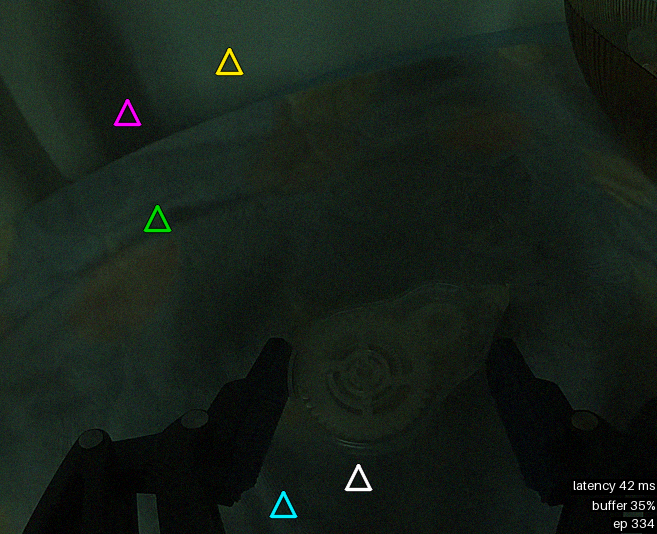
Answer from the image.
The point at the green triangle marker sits 15 cm from the camera.
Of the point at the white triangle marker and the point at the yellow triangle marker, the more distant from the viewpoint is the point at the yellow triangle marker.
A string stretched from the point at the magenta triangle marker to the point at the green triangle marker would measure 10 cm.
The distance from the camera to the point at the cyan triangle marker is 10 cm.
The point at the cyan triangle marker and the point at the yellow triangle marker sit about 23 cm from each other.
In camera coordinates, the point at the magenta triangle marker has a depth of 20 cm.
